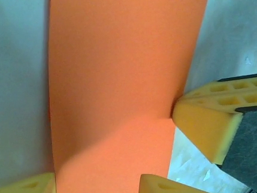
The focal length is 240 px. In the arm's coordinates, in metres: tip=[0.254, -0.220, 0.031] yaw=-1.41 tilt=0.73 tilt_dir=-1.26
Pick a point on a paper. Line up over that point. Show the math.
Paper: at (118, 73)
Where the gripper would land: (72, 165)
Offset right in the image ≈ 0.025 m
Offset up in the image ≈ 0.038 m
Image right, in the arm's axes = (cos(yaw), sin(yaw)) = (cos(-1.41), sin(-1.41)) = (0.160, -0.987)
Image up, in the arm's axes = (-sin(yaw), cos(yaw)) = (0.987, 0.160)
Move = offset right × image right + offset up × image up = 0.025 × (0.160, -0.987) + 0.038 × (0.987, 0.160) = (0.042, -0.019) m
Goal = tip + move = (0.254, -0.220) + (0.042, -0.019) = (0.296, -0.239) m
Length of the move = √(0.042² + (-0.019)²) = 0.046 m
Lined up before moving (within 0.02 m)? 0.046 ≥ 0.02, so no
